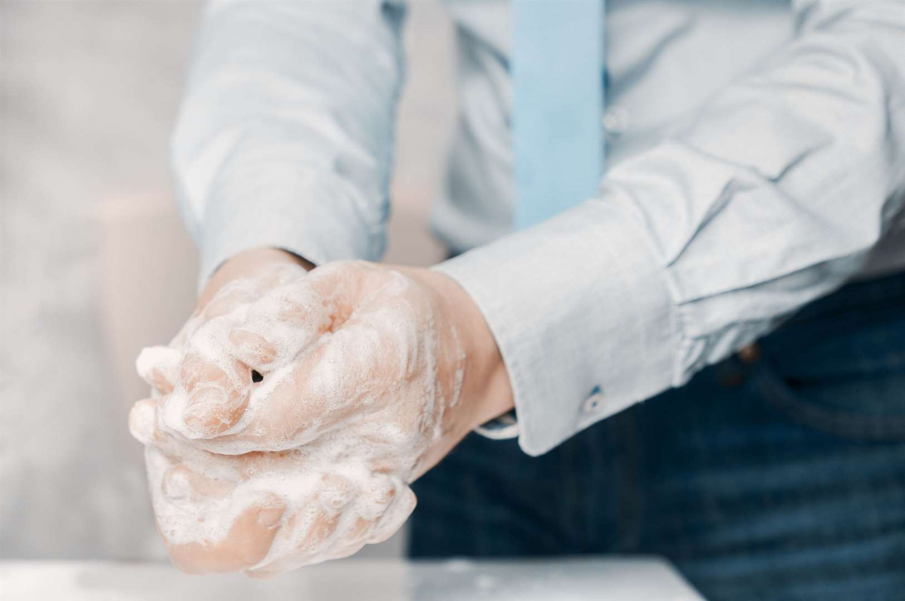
est. distance the spot at pixel column 273, row 105 to the shirt cuff at column 574, row 317 (centimetres): 25.1
the shirt cuff at column 574, row 317 distance from lens (centimetres): 55.9
the spot at pixel column 379, row 512 depth estimate (centimetres): 48.7
the spot at pixel column 318, row 443 depth from viewpoint (centimetres): 48.5
the spot at pixel column 379, row 512–the spot at pixel column 364, row 328 distance (centimetres): 7.8
the spot at pixel column 364, row 328 z-depth (centimetres): 47.8
